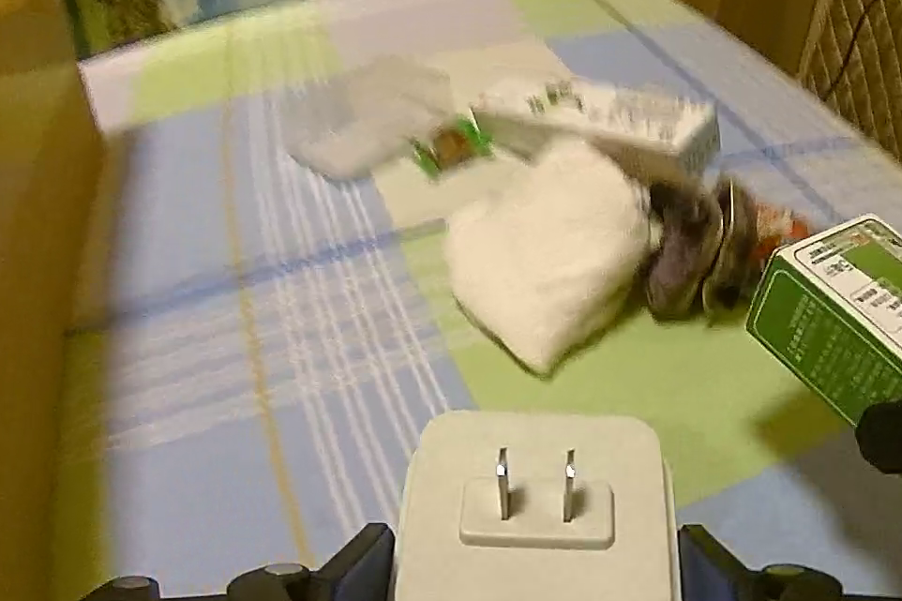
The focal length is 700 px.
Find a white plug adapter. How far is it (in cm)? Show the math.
Pixel: (536, 562)
Endpoints: (395, 549), (677, 559)
Apparent size = sqrt((677 - 395)**2 + (559 - 549)**2) = 282 px
Actual size ~ 5.5 cm
Depth = focal length * actual size / apparent size = 700 * 5.5 / 282 = 13.7 cm
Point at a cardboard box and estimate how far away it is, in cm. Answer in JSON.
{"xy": [870, 321], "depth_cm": 16.8}
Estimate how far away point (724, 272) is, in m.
0.270
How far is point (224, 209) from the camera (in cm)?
32.7
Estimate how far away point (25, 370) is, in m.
0.210
